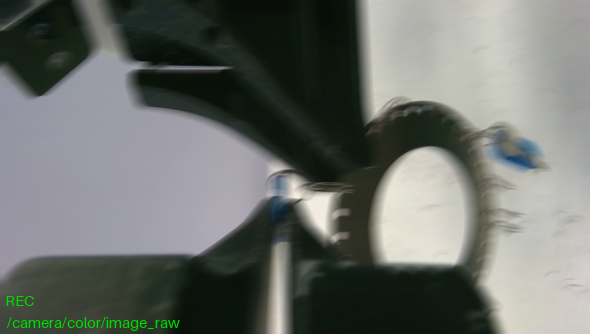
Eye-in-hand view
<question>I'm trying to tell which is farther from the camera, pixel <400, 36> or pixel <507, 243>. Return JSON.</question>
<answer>{"result": "pixel <400, 36>"}</answer>
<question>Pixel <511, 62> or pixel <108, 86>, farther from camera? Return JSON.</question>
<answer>{"result": "pixel <108, 86>"}</answer>
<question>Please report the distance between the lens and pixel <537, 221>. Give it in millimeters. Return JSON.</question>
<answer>{"result_mm": 306}</answer>
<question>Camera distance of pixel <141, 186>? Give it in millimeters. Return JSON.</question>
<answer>{"result_mm": 656}</answer>
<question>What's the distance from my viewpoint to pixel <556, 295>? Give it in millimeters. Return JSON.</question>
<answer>{"result_mm": 292}</answer>
